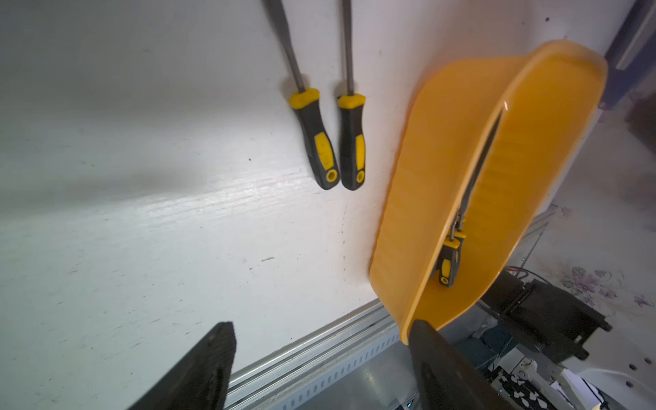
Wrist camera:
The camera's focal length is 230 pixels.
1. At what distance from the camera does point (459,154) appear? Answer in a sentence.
From where the picture was taken, point (459,154) is about 13.5 cm away.
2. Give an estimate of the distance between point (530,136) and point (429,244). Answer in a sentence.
The distance separating point (530,136) and point (429,244) is roughly 16.6 cm.
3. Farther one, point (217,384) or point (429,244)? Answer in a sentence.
Of the two, point (217,384) and point (429,244), the farther is point (429,244).
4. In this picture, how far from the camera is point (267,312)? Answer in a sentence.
The depth of point (267,312) is 20.0 cm.
